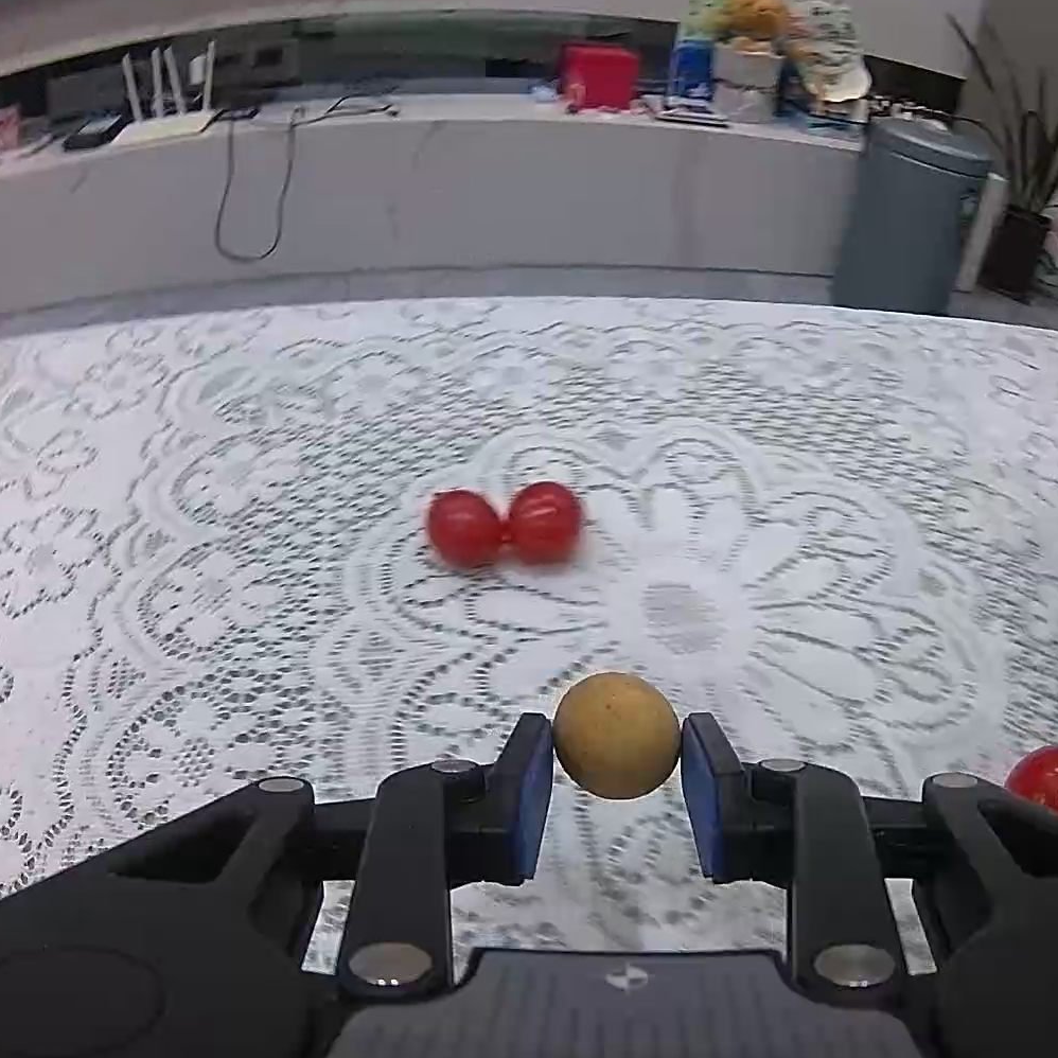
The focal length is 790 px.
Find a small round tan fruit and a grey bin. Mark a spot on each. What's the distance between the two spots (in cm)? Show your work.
Small round tan fruit: at (618, 735), depth ≈ 14.4 cm
Grey bin: at (918, 175), depth ≈ 128.8 cm
Gap in the image plane ≈ 90.7 cm
Depth gap = 128.8 - 14.4 = 114.4 cm
Total distance = √(gap in the image plane² + depth gap²) = √(90.7² + 114.4²) = 146.0 cm
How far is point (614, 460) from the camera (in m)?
0.36
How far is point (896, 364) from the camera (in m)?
0.48
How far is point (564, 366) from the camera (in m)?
0.42
